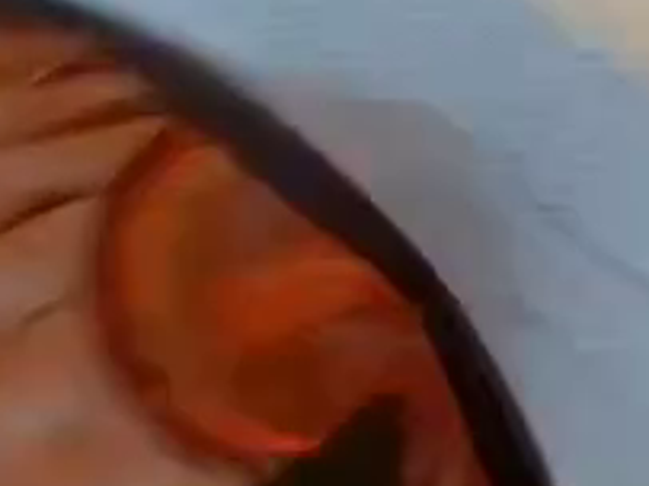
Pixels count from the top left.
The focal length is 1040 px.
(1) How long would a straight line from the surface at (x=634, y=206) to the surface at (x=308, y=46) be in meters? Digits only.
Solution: 0.06
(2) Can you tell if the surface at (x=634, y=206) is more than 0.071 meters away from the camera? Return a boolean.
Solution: True
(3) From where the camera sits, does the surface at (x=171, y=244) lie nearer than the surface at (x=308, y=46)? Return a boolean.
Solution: True
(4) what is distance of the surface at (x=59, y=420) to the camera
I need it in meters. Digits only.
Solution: 0.16
